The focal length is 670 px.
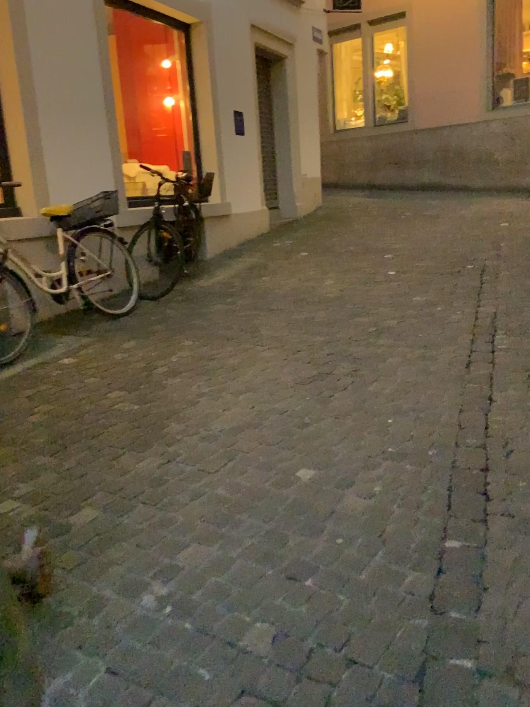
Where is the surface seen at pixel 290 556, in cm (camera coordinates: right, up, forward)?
(9, -67, 224)

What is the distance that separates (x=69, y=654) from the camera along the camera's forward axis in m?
1.88

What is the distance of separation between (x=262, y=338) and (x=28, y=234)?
1807 mm

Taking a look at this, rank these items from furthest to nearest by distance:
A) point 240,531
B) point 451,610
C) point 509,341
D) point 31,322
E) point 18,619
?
point 31,322
point 509,341
point 240,531
point 451,610
point 18,619

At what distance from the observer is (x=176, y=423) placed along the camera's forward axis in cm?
328

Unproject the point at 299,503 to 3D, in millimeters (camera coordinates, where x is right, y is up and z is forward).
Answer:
(133, -565, 2548)

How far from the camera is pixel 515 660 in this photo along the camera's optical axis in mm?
1743

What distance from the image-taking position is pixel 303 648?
1.85 m

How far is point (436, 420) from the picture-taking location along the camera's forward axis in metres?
3.14

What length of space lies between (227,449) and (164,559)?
80 cm

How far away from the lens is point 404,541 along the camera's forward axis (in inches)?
90.3

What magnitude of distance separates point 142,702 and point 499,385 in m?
2.41

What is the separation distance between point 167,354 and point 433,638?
2.75m

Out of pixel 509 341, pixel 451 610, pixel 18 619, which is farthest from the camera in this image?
pixel 509 341

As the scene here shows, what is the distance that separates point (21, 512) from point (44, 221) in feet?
9.50

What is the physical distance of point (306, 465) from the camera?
282 cm

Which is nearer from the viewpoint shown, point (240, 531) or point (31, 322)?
point (240, 531)

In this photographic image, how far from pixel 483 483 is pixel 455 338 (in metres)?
1.79

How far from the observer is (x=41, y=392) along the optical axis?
3.72m

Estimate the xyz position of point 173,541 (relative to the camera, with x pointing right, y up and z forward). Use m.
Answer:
(-0.32, -0.65, 2.36)

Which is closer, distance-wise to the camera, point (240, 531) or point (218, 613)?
point (218, 613)

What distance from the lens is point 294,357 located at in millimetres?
4089
